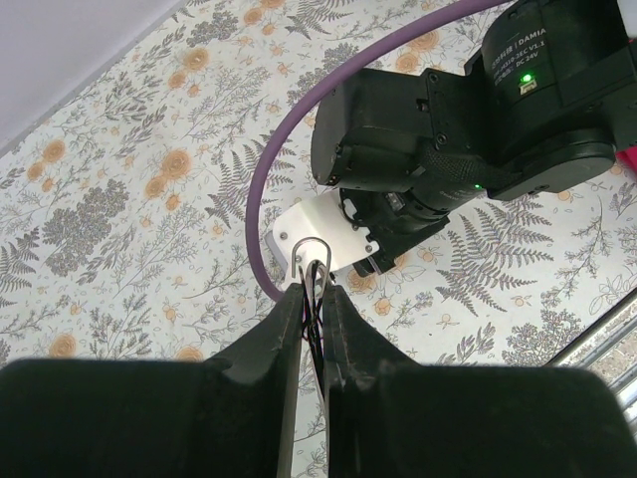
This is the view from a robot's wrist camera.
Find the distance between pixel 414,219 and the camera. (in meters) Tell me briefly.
The camera is separated from pixel 414,219 by 0.283 m.

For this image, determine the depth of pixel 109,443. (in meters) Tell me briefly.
Relative to the camera, pixel 109,443 sits at a depth of 0.029 m.

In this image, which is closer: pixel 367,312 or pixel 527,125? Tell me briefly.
In the depth comparison of pixel 367,312 and pixel 527,125, the closer one is pixel 527,125.

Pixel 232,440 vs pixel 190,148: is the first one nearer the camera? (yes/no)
Yes.

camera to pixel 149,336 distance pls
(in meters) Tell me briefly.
Pixel 149,336 appears at a camera distance of 0.465 m.

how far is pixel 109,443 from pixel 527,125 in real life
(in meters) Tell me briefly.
distance from pixel 527,125 to pixel 109,443 is roughly 0.190 m

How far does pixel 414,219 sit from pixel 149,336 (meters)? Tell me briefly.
The Euclidean distance from pixel 149,336 to pixel 414,219 measures 0.354 m.

